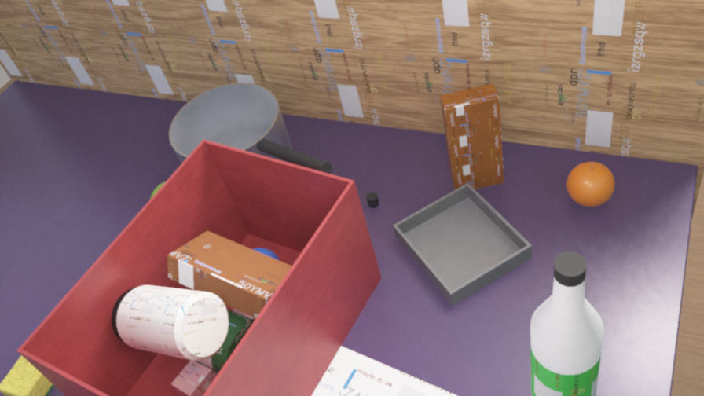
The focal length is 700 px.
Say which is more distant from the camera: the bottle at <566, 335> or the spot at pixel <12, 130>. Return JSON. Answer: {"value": "spot at pixel <12, 130>"}
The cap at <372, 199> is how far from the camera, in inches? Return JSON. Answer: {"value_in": 45.7}
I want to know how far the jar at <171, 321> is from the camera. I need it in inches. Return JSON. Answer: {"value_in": 33.7}
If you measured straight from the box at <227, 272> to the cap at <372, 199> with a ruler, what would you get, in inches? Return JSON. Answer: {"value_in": 12.7}
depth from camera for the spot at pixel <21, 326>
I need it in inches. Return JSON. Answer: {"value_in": 45.4}
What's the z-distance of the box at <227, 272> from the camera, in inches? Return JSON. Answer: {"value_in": 36.4}
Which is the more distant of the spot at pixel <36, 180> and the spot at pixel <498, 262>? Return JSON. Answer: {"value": "spot at pixel <36, 180>"}
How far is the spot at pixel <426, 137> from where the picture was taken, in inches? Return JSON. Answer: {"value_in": 49.8}
